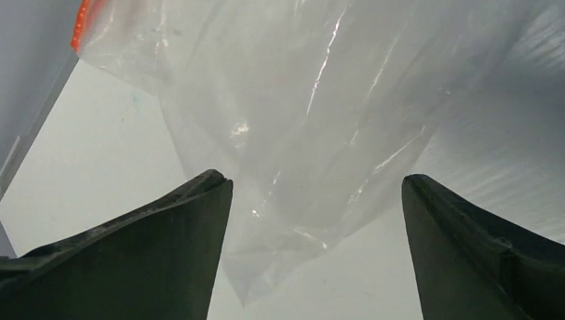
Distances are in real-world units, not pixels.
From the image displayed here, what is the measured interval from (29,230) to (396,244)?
21.12 inches

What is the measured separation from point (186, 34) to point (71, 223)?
1.009 ft

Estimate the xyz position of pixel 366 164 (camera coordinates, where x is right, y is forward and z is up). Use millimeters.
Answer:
(47, 223, -2)

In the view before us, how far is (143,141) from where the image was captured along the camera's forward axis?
0.355m

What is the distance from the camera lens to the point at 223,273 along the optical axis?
330 millimetres

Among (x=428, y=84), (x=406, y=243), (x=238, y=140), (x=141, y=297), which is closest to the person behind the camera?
(x=141, y=297)

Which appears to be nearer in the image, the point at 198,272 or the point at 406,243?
the point at 198,272

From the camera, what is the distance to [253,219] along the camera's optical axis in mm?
293

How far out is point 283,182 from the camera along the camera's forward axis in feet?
0.873

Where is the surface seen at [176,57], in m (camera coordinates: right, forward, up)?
(-0.078, 0.302, 0.077)

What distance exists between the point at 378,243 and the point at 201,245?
137mm

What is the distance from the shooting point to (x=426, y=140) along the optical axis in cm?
19.8

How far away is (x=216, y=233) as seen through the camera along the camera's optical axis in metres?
0.138

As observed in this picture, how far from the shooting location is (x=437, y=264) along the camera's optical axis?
0.105 meters

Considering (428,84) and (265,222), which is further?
(265,222)

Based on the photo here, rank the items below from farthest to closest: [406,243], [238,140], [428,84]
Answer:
1. [238,140]
2. [406,243]
3. [428,84]

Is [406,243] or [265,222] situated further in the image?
[265,222]

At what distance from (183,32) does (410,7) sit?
0.557ft

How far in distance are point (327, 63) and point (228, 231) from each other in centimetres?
15.5

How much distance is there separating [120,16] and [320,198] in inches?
8.91

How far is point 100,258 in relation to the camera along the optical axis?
0.076 meters

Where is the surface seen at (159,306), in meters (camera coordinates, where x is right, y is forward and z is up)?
(-0.026, 0.092, -0.032)

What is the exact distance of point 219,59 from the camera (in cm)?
27.5
